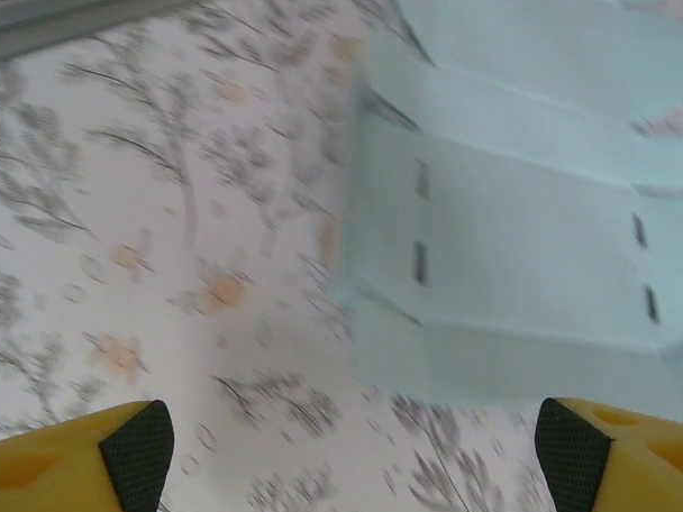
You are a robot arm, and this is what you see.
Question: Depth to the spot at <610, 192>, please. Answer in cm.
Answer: The depth is 26.1 centimeters.

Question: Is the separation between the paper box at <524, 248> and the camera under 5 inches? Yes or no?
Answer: No.

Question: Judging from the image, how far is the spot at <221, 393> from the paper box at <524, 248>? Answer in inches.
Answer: Roughly 6.6 inches.

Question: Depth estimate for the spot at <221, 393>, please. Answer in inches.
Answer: That's 6.9 inches.

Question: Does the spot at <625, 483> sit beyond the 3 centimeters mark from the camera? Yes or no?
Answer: Yes.

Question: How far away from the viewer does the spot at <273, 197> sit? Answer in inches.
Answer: It's about 7.9 inches away.

